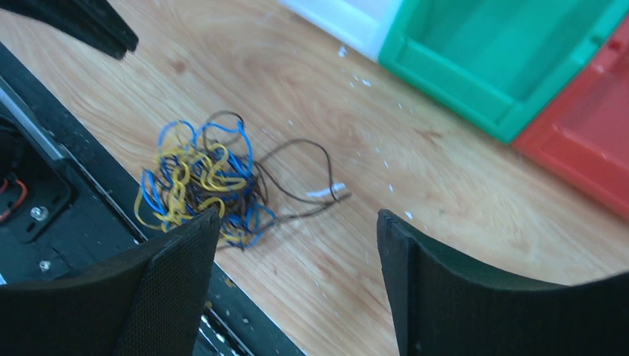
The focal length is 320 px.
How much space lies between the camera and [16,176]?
328mm

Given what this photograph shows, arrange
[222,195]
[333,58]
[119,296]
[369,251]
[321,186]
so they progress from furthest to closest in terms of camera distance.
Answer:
[333,58], [321,186], [369,251], [222,195], [119,296]

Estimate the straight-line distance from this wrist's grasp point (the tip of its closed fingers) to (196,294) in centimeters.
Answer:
5.4

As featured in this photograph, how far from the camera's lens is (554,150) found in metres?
0.21

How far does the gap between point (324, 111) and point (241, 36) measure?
127 mm

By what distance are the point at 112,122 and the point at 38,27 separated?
0.621 ft

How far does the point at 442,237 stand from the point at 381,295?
6.6cm

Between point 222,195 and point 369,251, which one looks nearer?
point 222,195

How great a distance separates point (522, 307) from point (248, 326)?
26.0 cm

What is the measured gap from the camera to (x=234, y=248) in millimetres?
278

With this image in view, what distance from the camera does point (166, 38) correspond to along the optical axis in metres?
0.35

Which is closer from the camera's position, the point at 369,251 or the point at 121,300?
the point at 121,300

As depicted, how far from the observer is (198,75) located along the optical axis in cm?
33.1

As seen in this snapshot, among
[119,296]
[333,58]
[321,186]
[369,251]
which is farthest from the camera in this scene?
[333,58]

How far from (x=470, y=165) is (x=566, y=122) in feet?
0.26

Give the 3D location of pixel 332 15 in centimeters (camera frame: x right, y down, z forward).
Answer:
(1.8, -13.8, 27.3)

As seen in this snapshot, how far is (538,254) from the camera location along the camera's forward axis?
235 mm

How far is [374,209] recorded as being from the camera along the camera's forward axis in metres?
0.27

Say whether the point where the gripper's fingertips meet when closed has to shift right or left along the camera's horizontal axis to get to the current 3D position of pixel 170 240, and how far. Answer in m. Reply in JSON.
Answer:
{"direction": "left", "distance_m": 0.039}

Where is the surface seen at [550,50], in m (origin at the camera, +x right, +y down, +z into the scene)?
(0.202, -0.107, 0.267)

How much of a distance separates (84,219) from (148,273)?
295 millimetres

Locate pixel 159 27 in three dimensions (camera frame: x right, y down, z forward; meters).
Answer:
(-0.172, -0.168, 0.357)

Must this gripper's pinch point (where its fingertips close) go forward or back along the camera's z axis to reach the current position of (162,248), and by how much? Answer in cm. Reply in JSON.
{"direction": "back", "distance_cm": 5.5}

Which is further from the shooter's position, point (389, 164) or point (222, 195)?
point (389, 164)

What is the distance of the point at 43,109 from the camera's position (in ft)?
1.23

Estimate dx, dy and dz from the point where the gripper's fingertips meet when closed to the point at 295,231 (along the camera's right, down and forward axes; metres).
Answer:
(-0.008, 0.027, 0.124)

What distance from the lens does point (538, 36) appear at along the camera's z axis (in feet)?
0.89
